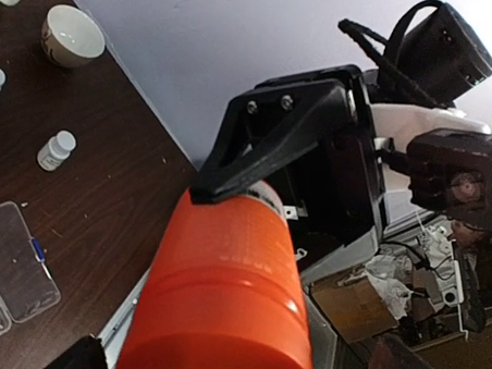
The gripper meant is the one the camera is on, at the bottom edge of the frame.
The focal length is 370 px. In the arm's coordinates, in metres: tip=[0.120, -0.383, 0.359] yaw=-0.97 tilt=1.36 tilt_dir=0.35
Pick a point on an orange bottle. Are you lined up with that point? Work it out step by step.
Orange bottle: pixel (218, 346)
Going straight down, the gripper lands at: (240, 362)
Error right in the picture ≈ -0.023 m
Error up in the picture ≈ -0.005 m (as if seen from straight overhead; perspective puts the point's pixel above the landing spot)
Picture right, in the arm's axes = (cos(yaw), sin(yaw)) = (cos(-0.97), sin(-0.97)) = (0.565, -0.825)
Picture up, in the arm's axes = (-sin(yaw), cos(yaw)) = (0.825, 0.565)
Move = error right · picture right + error up · picture up = -0.023 · (0.565, -0.825) + (-0.005) · (0.825, 0.565) = (-0.017, 0.016) m
New position = tip + move = (0.120, -0.383) + (-0.017, 0.016) = (0.103, -0.367) m
Distance to move = √((-0.017)² + 0.016²) = 0.023 m
Lined up (within 0.02 m)? 0.023 ≥ 0.02, so no
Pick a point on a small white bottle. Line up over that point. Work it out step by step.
Small white bottle: pixel (60, 145)
Going straight down, the gripper lands at: (240, 362)
Error right in the picture ≈ -0.022 m
Error up in the picture ≈ 0.302 m
Picture right, in the arm's axes = (cos(yaw), sin(yaw)) = (cos(-0.97), sin(-0.97)) = (0.565, -0.825)
Picture up, in the arm's axes = (-sin(yaw), cos(yaw)) = (0.825, 0.565)
Move = error right · picture right + error up · picture up = -0.022 · (0.565, -0.825) + 0.302 · (0.825, 0.565) = (0.237, 0.189) m
New position = tip + move = (0.120, -0.383) + (0.237, 0.189) = (0.357, -0.194) m
Distance to move = √(0.237² + 0.189²) = 0.303 m
Lined up to begin with (within 0.02 m)? 0.303 ≥ 0.02, so no
